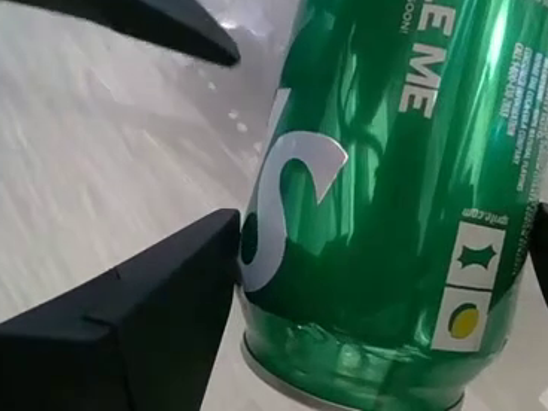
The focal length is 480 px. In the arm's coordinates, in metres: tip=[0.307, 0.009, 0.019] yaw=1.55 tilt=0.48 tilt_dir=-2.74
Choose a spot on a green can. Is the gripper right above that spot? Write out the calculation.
Green can: pixel (387, 224)
Going straight down, the gripper lands at: (390, 226)
Offset right in the picture ≈ 0.003 m
Offset up in the picture ≈ 0.003 m
Picture right, in the arm's axes = (cos(yaw), sin(yaw)) = (cos(1.55), sin(1.55)) = (0.021, 1.000)
Picture up, in the arm's axes = (-sin(yaw), cos(yaw)) = (-1.000, 0.021)
Move = offset right * picture right + offset up * picture up = 0.003 * (0.021, 1.000) + 0.003 * (-1.000, 0.021) = (-0.003, 0.003) m
New position = tip + move = (0.307, 0.009) + (-0.003, 0.003) = (0.304, 0.012) m
Distance to move = sqrt((-0.003)^2 + 0.003^2) = 0.004 m
Lined up (within 0.02 m)? 0.004 < 0.02, so yes
